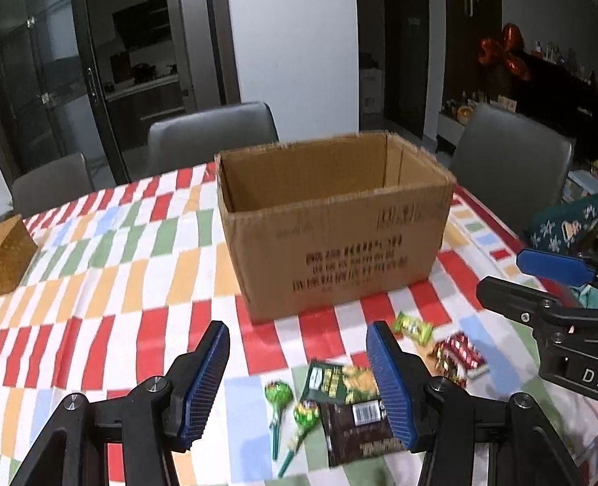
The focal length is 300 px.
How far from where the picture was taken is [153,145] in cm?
75.0

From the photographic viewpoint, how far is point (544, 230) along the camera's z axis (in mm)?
540

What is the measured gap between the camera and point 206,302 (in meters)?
0.36

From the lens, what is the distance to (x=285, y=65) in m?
1.23

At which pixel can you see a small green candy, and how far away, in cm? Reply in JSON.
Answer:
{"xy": [413, 327], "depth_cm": 30.2}

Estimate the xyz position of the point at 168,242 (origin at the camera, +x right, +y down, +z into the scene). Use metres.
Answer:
(-0.219, -0.001, 0.469)

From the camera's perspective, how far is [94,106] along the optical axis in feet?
3.88

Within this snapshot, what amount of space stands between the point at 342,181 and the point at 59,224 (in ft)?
2.21

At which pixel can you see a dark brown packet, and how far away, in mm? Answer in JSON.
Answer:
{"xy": [360, 431], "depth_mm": 216}

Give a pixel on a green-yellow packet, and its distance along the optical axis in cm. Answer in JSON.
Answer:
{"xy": [340, 382], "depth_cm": 26.2}

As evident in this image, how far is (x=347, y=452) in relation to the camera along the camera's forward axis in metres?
0.20

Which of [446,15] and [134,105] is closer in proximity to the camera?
[446,15]

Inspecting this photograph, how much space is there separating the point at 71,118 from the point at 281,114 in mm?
1201

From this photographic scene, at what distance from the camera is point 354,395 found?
0.25 m

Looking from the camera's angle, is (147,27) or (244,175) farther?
(147,27)

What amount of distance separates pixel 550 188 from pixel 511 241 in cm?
36.9

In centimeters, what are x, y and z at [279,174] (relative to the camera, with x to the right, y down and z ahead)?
(-2.5, -8.8, 37.7)

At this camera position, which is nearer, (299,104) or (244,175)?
(244,175)

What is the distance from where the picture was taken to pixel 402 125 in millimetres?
3079

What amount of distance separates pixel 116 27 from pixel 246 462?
3925mm
